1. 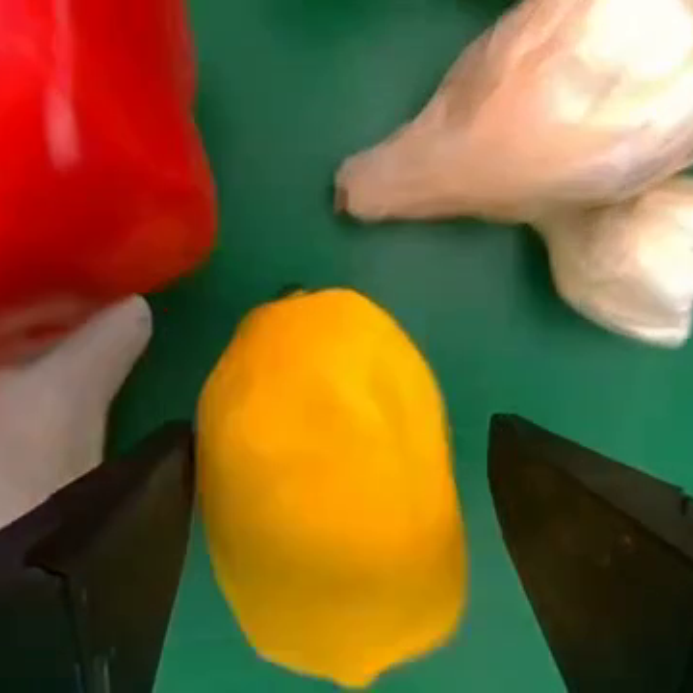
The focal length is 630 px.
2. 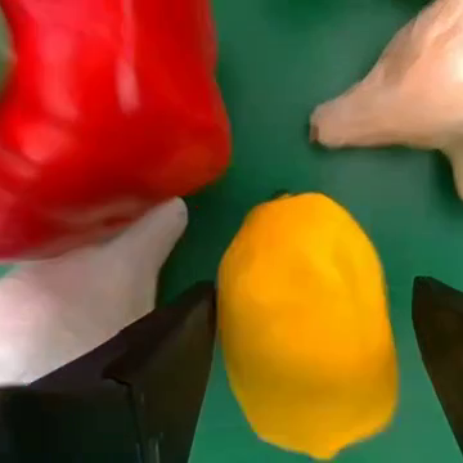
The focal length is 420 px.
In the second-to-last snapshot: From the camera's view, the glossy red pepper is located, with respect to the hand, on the left.
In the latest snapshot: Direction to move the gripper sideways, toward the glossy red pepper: left.
